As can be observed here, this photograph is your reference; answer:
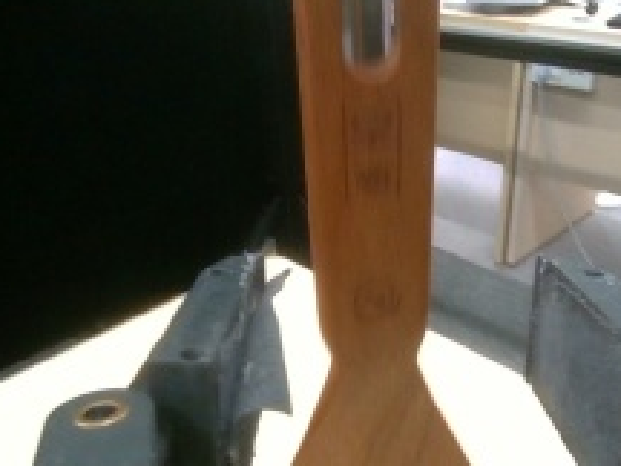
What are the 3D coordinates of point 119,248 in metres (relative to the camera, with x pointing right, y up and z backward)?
(-0.333, -0.029, -1.112)

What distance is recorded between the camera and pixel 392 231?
87 millimetres

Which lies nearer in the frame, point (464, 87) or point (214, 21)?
point (214, 21)

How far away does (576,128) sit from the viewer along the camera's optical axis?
4.926 feet

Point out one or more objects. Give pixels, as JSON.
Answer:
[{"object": "wooden spatula", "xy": [375, 346]}]

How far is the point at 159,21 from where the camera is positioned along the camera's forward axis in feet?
3.40

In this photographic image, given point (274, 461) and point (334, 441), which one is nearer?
point (334, 441)

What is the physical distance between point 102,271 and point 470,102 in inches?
40.51

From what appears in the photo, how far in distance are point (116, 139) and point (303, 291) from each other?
1.664ft

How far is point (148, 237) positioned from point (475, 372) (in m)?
0.74

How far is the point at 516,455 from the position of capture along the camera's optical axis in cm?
48.6

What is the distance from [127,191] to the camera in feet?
3.58

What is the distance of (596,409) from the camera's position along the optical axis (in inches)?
3.28

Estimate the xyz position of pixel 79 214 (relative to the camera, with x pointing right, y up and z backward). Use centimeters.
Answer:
(-37.5, 2.9, -103.8)

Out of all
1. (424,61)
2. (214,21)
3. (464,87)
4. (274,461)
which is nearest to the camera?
(424,61)

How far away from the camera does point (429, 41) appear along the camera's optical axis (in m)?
0.08

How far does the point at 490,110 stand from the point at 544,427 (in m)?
1.22

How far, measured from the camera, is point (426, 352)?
607mm
